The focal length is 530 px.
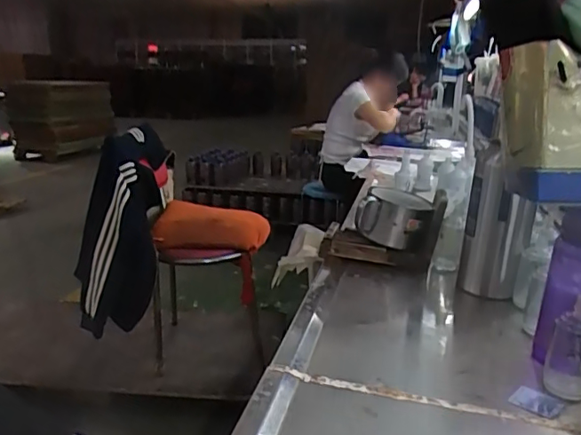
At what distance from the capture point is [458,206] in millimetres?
1014

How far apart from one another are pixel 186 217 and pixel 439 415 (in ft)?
4.319

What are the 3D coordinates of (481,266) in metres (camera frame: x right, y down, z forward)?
(0.326, 0.084, 0.903)

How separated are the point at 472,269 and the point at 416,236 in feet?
0.482

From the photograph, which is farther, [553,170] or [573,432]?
[573,432]

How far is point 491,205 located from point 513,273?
12.7 centimetres

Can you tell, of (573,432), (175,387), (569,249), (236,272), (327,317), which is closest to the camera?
(573,432)

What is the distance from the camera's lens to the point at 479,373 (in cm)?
68.2

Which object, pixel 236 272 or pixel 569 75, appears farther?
pixel 236 272

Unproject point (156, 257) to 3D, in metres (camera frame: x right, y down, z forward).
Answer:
(-0.420, 0.124, 1.663)

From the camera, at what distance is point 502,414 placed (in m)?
0.602

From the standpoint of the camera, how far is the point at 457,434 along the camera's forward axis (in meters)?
0.595

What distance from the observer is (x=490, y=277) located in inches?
35.11

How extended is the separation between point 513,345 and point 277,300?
72.73 inches

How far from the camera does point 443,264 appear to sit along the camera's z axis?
1.043m

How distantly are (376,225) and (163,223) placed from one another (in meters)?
0.957

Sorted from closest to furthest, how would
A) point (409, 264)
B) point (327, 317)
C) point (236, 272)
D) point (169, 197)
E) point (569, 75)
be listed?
point (569, 75), point (327, 317), point (409, 264), point (169, 197), point (236, 272)

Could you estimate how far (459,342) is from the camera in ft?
2.454

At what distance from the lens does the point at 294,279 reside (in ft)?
8.225

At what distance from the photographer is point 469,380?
2.189ft

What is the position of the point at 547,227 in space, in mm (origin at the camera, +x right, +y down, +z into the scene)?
(487, 19, 1003)

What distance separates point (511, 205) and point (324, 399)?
0.420 meters
